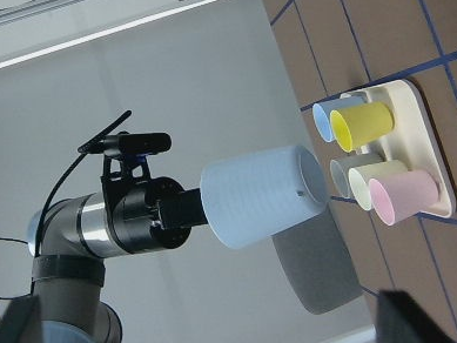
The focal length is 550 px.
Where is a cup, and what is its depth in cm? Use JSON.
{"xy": [402, 195], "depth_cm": 83.9}
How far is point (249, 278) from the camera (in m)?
2.426
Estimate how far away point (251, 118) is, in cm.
256.6
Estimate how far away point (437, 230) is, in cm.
89.7
